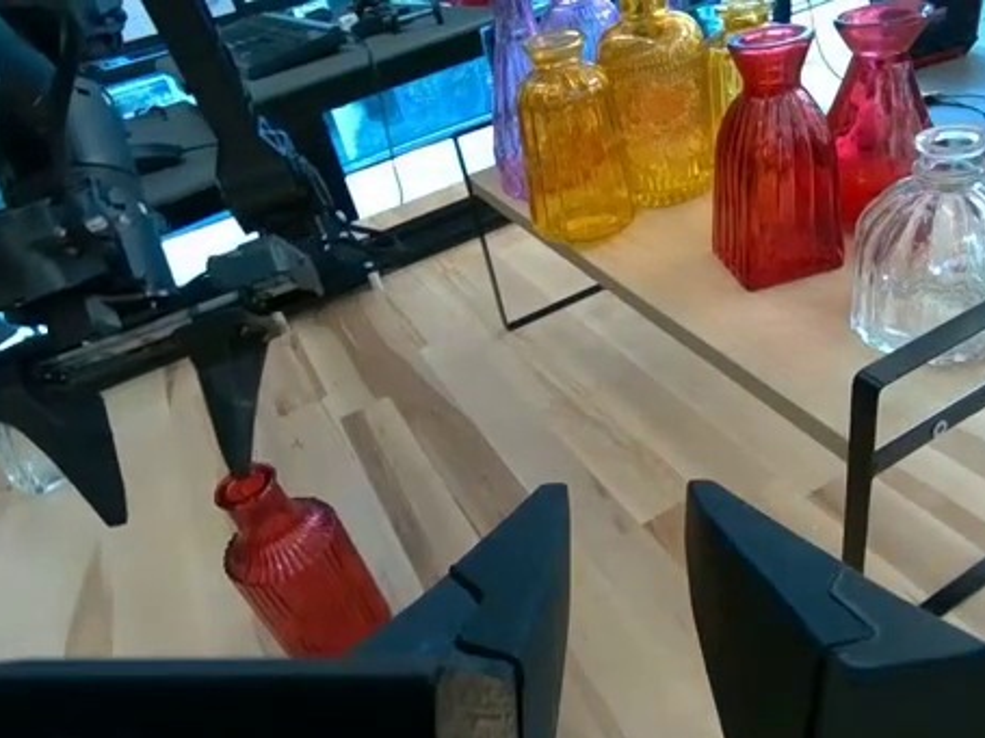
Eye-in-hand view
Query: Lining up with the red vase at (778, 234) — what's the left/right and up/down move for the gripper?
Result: Right: 9.3 centimetres, up: 0.8 centimetres.
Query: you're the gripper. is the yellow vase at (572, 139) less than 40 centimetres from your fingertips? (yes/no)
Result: Yes.
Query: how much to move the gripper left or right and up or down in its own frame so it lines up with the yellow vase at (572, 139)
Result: Left: 0.5 centimetres, up: 5.0 centimetres.
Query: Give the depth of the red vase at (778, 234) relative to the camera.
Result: 33.7 centimetres.
